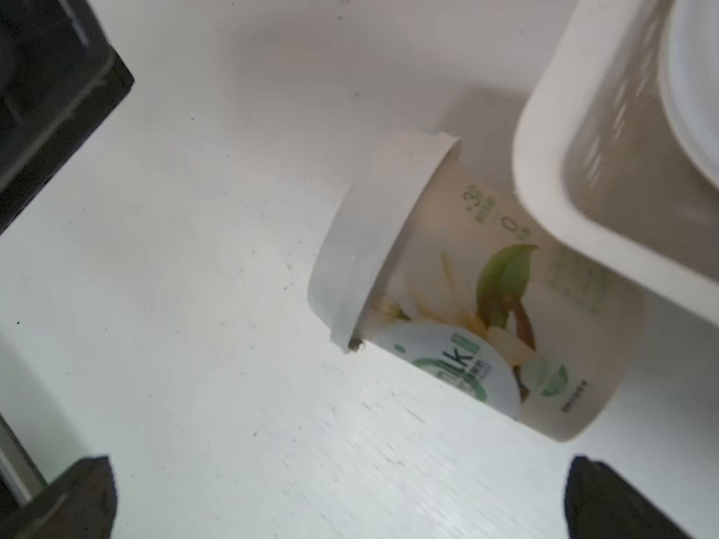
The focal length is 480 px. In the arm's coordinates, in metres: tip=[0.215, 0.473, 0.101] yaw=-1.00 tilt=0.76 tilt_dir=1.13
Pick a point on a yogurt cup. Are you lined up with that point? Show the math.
Yogurt cup: at (441, 277)
Spot straight below the gripper: (446, 398)
Error right in the image ≈ 0.015 m
Error up in the image ≈ 0.039 m
Image right, in the arm's axes = (cos(yaw), sin(yaw)) = (cos(-1.00), sin(-1.00)) = (0.540, -0.841)
Image up, in the arm's axes = (-sin(yaw), cos(yaw)) = (0.841, 0.540)
Move = error right · image right + error up · image up = 0.015 · (0.540, -0.841) + 0.039 · (0.841, 0.540) = (0.041, 0.008) m
Goal = tip + move = (0.215, 0.473) + (0.041, 0.008) = (0.256, 0.481) m
Distance to move = √(0.041² + 0.008²) = 0.042 m
Lined up (within 0.02 m)? 0.042 ≥ 0.02, so no
